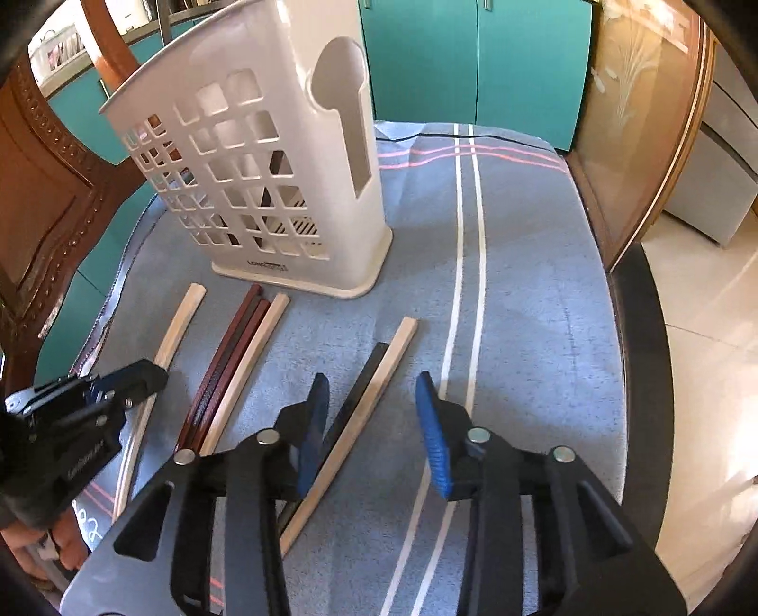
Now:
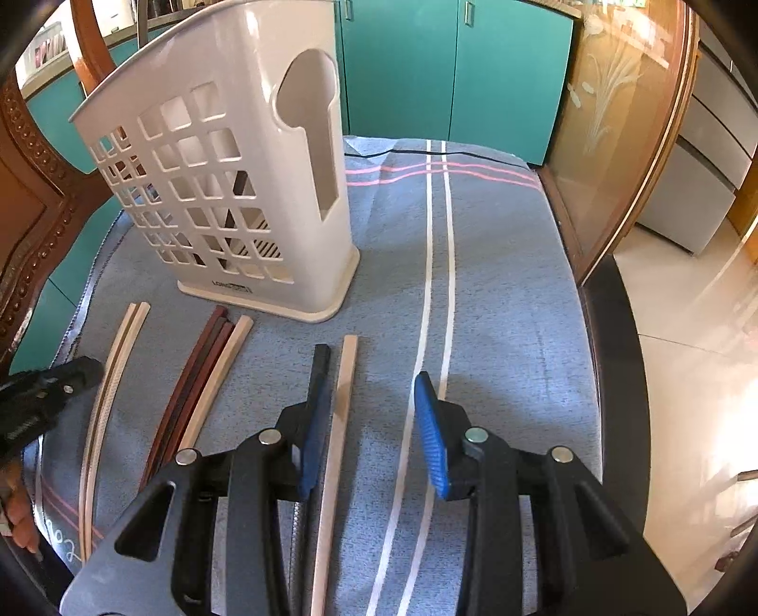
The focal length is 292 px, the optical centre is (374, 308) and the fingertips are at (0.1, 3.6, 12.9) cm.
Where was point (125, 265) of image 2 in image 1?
[157, 250]
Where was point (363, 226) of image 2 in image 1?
[395, 206]
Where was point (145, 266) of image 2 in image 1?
[176, 251]
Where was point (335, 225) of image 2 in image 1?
[369, 204]
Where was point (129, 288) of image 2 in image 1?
[161, 272]
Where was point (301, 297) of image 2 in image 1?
[336, 273]
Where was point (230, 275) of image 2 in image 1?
[266, 253]
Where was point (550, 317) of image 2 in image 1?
[577, 295]
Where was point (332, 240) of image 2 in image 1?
[366, 218]
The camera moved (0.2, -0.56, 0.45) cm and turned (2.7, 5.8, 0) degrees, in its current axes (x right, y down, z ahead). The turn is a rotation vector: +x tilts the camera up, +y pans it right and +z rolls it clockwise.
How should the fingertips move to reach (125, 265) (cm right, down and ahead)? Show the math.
Same point in image 1: (157, 250)
Lens distortion: too large to triangulate
Estimated depth ≈ 18.3 cm
Right of the camera ≈ -21.7 cm
Down from the camera ≈ -3.8 cm
Offset = (right, down, depth) − fingertips = (-21.7, -3.8, 18.3) − (0.1, 3.6, 12.9) = (-21.8, -7.4, 5.4) cm
Between the fingers? no
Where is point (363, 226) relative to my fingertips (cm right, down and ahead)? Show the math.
Same point in image 1: (395, 206)
Lens distortion: small
Without the rotation = (395, 206) rotated by (-2.7, -5.8, 0) degrees = (365, 221)
Parallax in y = 221 − 226 = -5 px, too small to triangulate
Estimated depth ≈ 19.1 cm
Right of the camera = (x − centre x) × depth ÷ focal length = (363 − 374) × 19.1 ÷ 292 = -0.7 cm
Down from the camera = (y − centre y) × depth ÷ focal length = (226 − 308) × 19.1 ÷ 292 = -5.4 cm
Offset = (right, down, depth) − fingertips = (-0.7, -5.4, 19.1) − (0.1, 3.6, 12.9) = (-0.8, -9.0, 6.2) cm
Between the fingers? no
